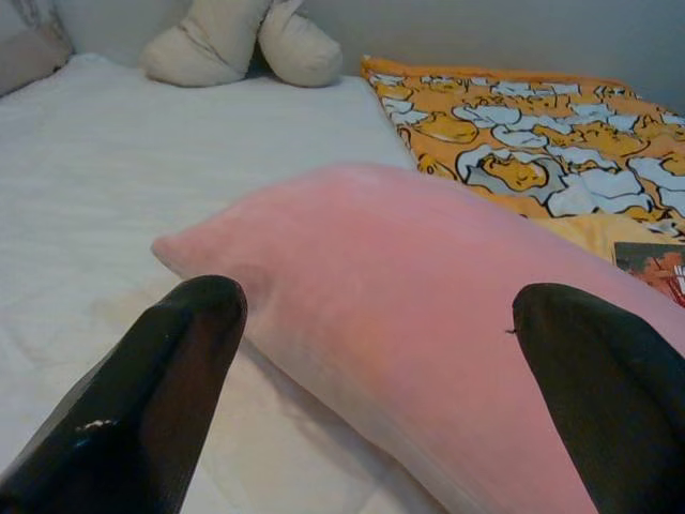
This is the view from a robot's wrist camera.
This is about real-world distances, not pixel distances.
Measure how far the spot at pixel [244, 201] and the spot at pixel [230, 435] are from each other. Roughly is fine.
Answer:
18 cm.
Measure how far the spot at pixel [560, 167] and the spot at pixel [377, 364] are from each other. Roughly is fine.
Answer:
64 cm.
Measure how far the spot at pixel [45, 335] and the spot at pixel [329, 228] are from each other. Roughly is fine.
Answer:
28 cm.
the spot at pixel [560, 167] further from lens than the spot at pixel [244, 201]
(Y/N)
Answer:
Y.
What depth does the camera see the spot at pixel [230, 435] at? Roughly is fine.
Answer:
32 cm.
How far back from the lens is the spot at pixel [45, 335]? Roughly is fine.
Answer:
38 cm.
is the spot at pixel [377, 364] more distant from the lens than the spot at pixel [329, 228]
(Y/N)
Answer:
N.
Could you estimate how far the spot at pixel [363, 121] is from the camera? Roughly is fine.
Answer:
91 cm.
